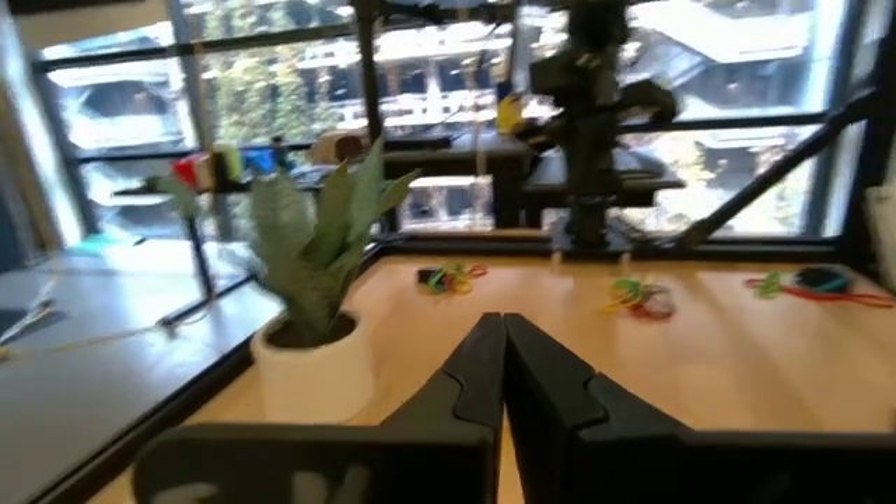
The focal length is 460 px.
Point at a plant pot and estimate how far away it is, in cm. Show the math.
Position in the image: (315, 380)
Opposite edges: (259, 371), (371, 366)
Apparent size = sqrt((371 - 259)**2 + (371 - 366)**2) = 112 px
Real size ~ 9.4 cm
Depth = focal length * real size / apparent size = 460 * 9.4 / 112 = 38.6 cm
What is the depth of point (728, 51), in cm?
245.0
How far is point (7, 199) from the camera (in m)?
3.611
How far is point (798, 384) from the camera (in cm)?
39.6
